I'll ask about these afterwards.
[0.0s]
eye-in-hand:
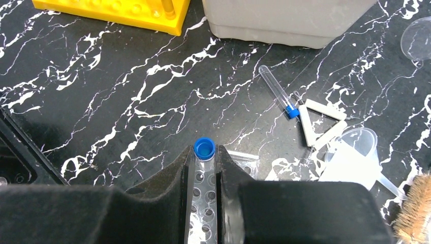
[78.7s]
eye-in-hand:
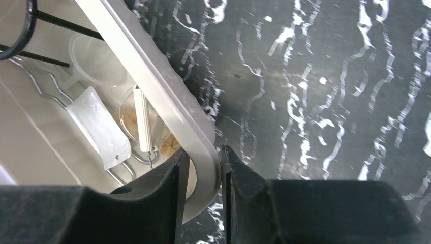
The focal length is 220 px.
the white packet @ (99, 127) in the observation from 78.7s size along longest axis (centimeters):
9.7
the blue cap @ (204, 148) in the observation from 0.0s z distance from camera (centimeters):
13.4
